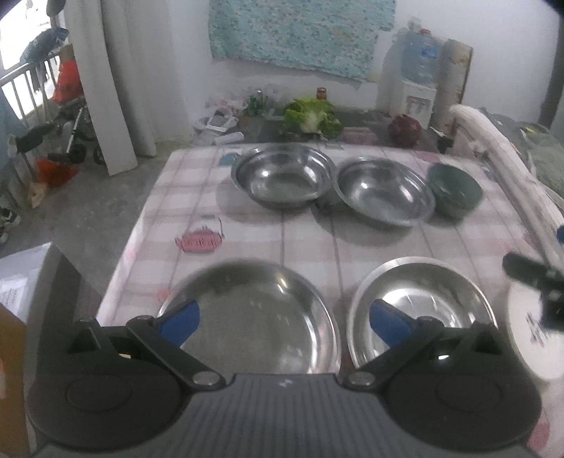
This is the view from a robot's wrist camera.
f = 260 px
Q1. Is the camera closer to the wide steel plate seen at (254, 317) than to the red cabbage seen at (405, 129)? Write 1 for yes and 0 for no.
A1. 1

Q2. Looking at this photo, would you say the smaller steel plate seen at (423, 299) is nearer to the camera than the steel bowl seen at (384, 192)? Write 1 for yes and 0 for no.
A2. 1

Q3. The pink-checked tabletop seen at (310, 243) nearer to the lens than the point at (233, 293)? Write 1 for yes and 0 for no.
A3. 0

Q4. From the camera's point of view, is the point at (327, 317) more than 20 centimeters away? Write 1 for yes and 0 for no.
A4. 1

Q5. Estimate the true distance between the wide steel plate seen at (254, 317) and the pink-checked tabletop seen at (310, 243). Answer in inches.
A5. roughly 5.2 inches

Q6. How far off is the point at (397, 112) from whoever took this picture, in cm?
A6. roughly 170.1 centimeters

